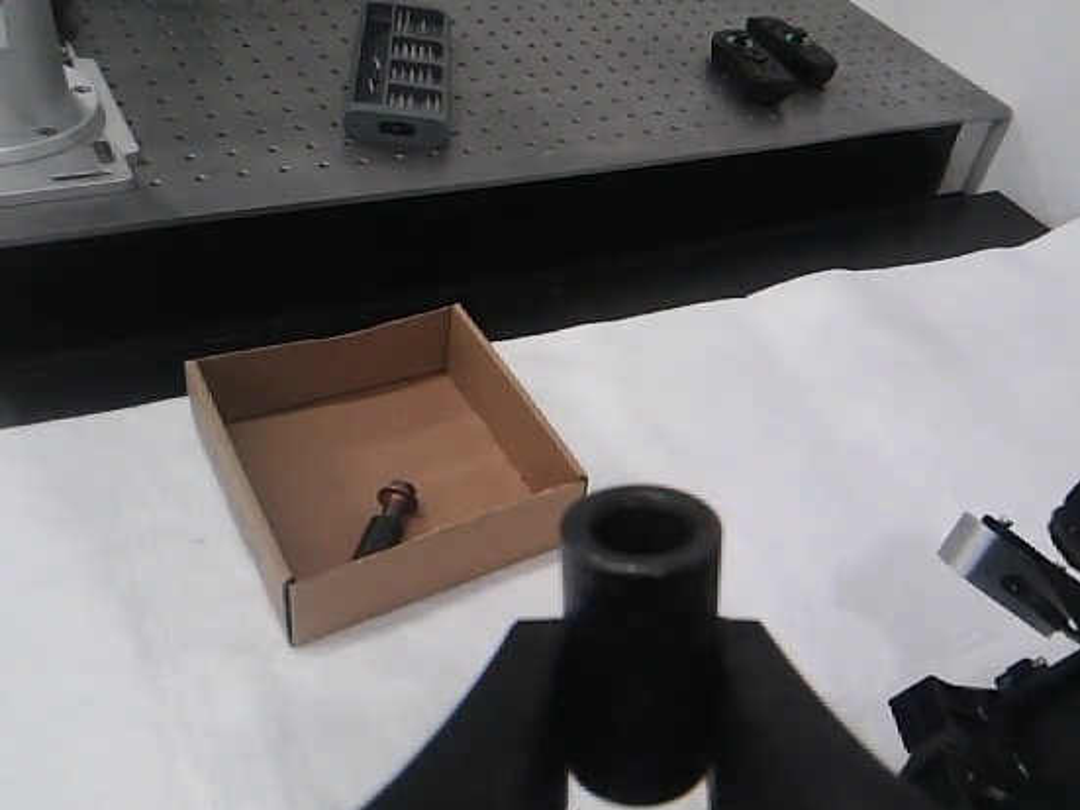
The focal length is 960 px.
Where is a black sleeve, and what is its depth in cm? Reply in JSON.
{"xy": [641, 591], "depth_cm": 10.0}
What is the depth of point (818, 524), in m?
0.545
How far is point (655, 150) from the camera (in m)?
0.712
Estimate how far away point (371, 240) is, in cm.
62.1
